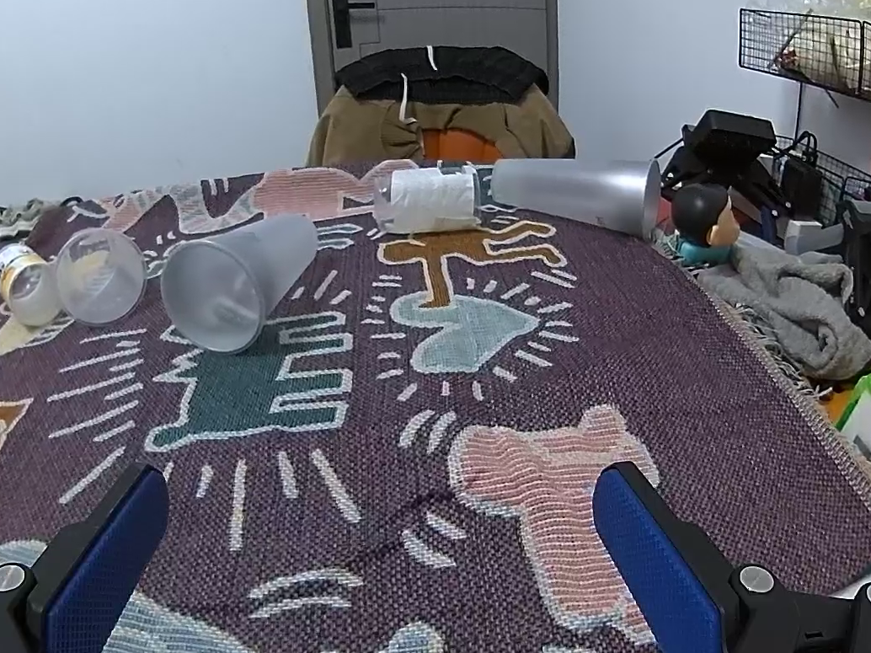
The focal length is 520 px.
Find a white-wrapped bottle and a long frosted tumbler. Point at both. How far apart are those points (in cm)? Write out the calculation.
White-wrapped bottle: at (430, 195), depth: about 49.3 cm
Long frosted tumbler: at (580, 190), depth: about 49.8 cm
Difference in the image plane: about 16.0 cm
Depth difference = 49.8 - 49.3 = 0.5 cm
Distance = sqrt(difference in the image plane^2 + depth difference^2) = sqrt(16.0^2 + 0.5^2) = 16.0 cm
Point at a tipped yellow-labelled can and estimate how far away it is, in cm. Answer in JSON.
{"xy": [20, 279], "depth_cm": 40.3}
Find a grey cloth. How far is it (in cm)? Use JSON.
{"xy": [792, 305], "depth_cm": 30.5}
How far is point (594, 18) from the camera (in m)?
1.292
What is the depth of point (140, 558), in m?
0.091
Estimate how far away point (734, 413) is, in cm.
26.0
